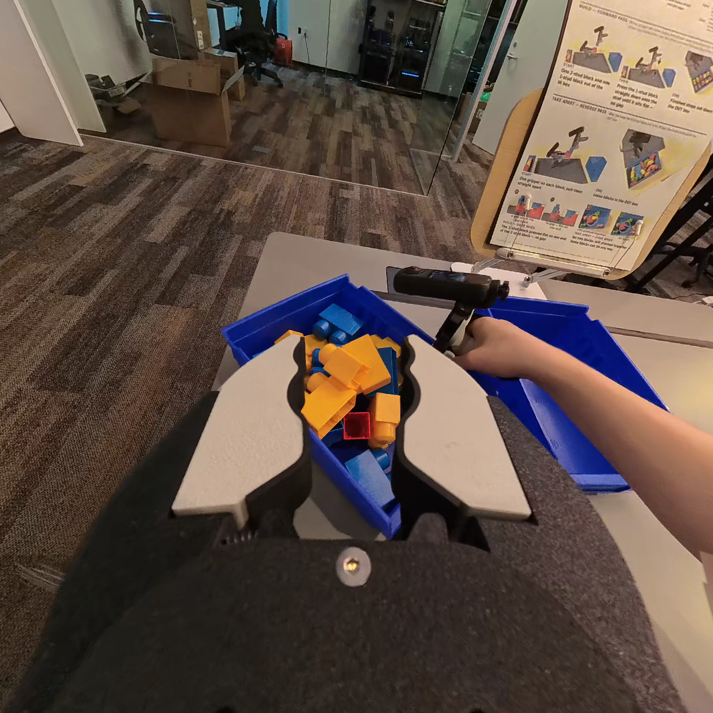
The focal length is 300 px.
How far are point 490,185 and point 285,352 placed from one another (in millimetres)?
523

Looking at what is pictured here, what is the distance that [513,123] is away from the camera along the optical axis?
1.458ft

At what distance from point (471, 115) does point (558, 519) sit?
453.9 centimetres

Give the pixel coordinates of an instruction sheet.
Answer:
(602, 127)

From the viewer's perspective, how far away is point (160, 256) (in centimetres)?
164.6

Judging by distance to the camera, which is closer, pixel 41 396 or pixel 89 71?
pixel 41 396

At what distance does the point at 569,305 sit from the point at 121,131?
3650 mm

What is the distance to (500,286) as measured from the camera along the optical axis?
33.3 cm

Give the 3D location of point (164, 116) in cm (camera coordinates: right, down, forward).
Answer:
(-162.6, -203.2, 253.2)

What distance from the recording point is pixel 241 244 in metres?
1.837

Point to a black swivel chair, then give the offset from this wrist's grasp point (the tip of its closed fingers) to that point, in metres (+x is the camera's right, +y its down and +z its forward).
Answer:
[256, 50], offset (-1.393, -4.272, 4.037)

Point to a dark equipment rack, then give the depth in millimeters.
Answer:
(401,42), 4830 millimeters

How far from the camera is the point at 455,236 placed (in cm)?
239.1

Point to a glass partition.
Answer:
[436, 96]

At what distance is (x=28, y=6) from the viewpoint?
1953 millimetres

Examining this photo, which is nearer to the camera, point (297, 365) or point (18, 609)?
point (297, 365)

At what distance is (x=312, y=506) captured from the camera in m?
0.350

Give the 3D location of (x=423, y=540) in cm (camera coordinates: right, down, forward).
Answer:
(1.3, 3.5, 5.6)

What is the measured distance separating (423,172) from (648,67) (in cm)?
318.1

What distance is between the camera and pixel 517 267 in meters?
2.229

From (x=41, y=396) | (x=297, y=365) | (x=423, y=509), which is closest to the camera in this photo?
(x=423, y=509)

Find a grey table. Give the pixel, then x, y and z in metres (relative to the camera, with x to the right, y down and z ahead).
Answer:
[293,262], at (-0.132, -0.197, 0.627)
